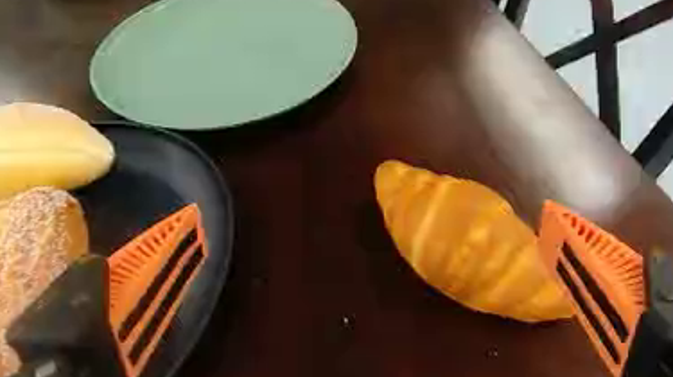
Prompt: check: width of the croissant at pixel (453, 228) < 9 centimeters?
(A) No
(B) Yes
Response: B

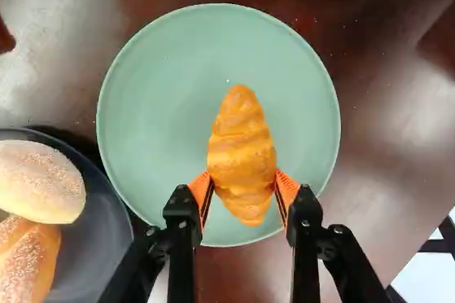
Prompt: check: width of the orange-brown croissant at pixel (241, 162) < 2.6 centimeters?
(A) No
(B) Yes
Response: A

